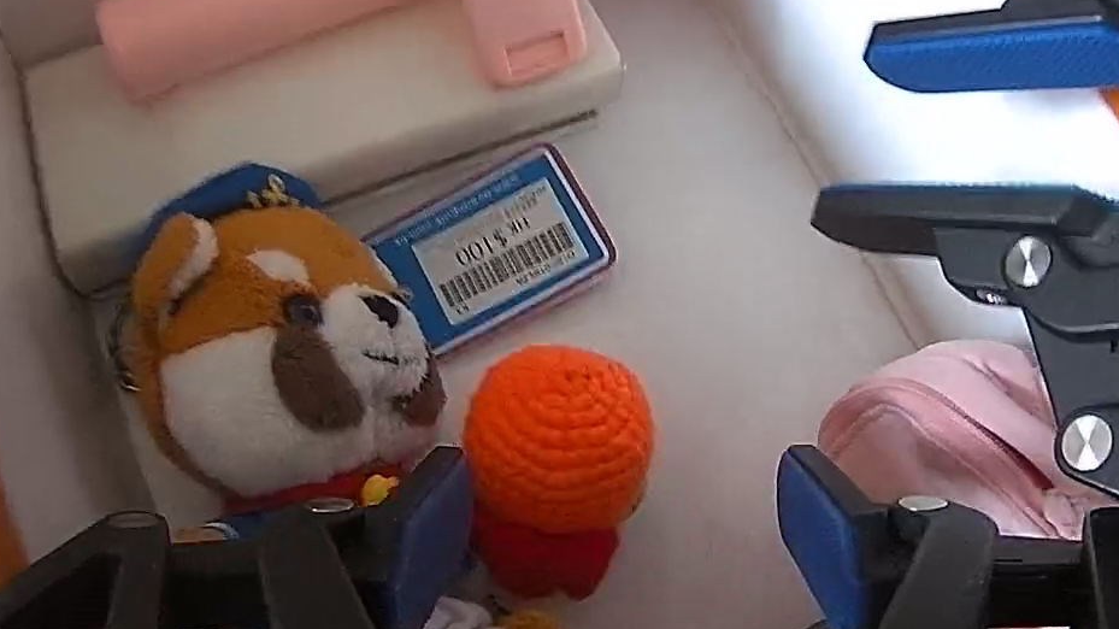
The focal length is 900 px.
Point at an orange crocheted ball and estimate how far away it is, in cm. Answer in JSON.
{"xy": [557, 439], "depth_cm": 17.8}
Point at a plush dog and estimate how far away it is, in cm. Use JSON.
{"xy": [282, 369], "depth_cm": 15.6}
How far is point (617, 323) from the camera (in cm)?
24.4
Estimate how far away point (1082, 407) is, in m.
0.105
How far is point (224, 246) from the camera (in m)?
0.167
